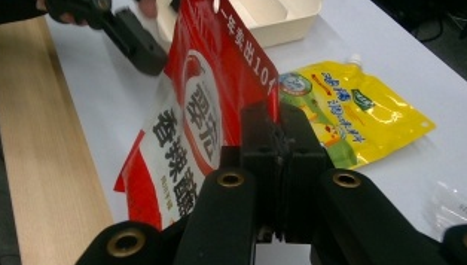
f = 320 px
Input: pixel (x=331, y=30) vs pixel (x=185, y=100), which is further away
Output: pixel (x=331, y=30)
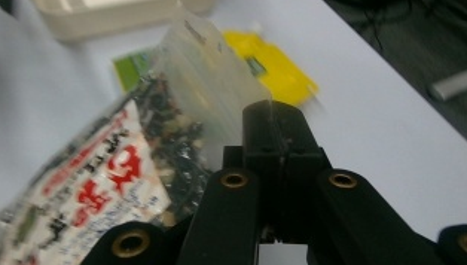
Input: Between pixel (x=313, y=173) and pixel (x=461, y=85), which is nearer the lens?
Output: pixel (x=313, y=173)
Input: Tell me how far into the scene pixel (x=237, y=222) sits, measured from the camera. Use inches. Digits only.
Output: 2.4
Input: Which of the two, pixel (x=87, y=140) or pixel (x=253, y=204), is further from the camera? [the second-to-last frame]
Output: pixel (x=87, y=140)
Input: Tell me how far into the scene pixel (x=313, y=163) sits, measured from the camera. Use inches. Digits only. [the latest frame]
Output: 3.1
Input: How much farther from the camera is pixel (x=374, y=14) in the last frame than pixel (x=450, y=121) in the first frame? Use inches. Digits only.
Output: 46.7
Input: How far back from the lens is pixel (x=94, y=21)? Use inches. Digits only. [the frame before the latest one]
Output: 7.3
